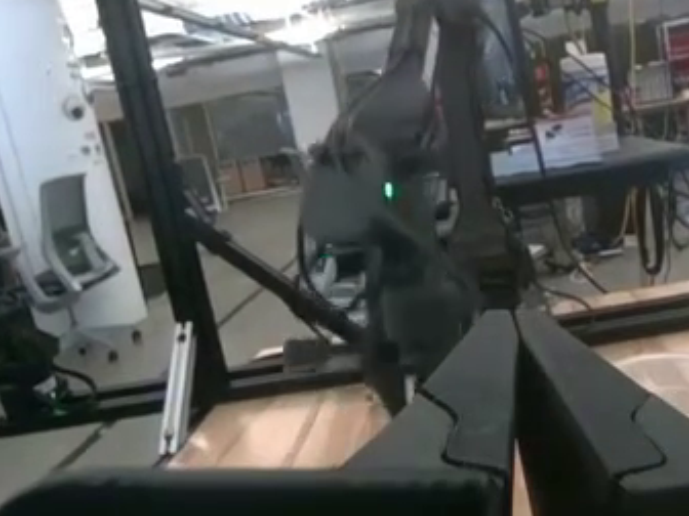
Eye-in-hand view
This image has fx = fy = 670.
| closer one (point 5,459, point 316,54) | Point 5,459 |
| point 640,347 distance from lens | 71 centimeters |
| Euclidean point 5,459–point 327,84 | 284 centimeters |
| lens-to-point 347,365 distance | 82 centimeters |
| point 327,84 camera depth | 454 centimeters |
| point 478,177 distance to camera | 72 centimeters |
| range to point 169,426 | 75 centimeters |
